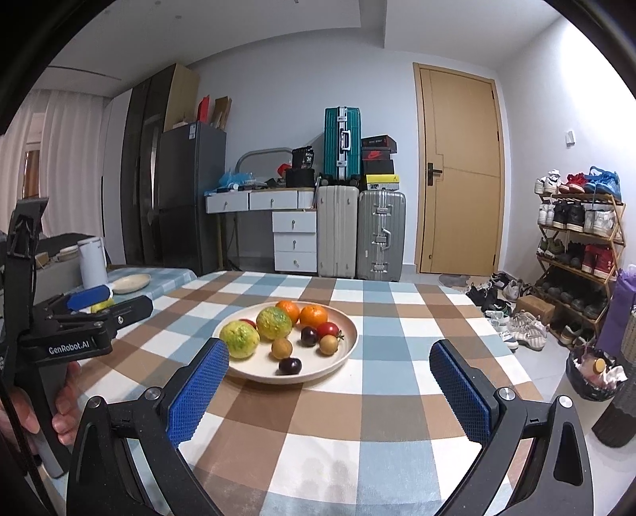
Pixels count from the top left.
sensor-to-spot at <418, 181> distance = 2.12 m.
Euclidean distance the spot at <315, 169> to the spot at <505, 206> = 2.04 m.
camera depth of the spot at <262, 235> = 2.36 m.
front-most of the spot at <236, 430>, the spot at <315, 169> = The spot at <236, 430>.
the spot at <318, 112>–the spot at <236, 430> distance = 2.50 m.
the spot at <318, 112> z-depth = 2.00 m.
